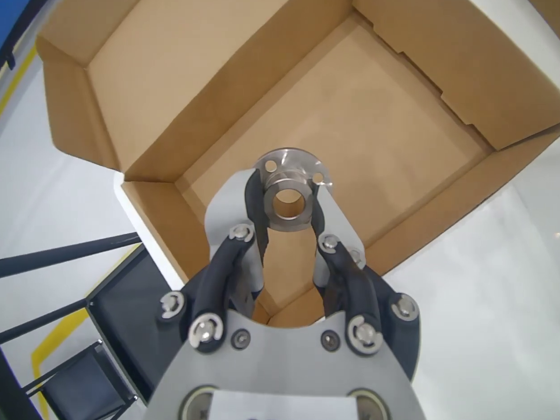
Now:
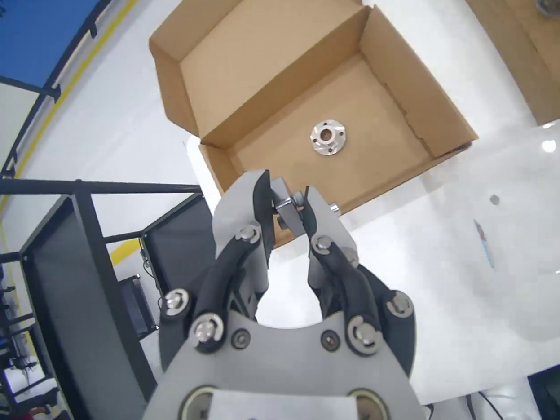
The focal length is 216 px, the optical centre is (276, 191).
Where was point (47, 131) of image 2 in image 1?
out of view
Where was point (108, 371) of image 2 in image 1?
out of view
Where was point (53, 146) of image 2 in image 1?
out of view
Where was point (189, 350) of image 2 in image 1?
on the gripper
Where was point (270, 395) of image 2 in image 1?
on the gripper
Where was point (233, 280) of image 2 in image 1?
on the gripper
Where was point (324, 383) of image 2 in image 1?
on the gripper
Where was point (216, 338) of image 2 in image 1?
on the gripper
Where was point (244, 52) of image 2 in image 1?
[178, 30]
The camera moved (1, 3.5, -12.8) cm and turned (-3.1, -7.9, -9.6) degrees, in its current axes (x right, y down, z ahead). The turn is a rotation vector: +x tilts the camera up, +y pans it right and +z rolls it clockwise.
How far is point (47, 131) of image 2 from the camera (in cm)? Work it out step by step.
In image 1: out of view, so can't triangulate
Depth by eye: about 162.3 cm
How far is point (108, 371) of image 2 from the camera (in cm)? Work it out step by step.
In image 1: out of view, so can't triangulate
Depth by eye: about 41.5 cm
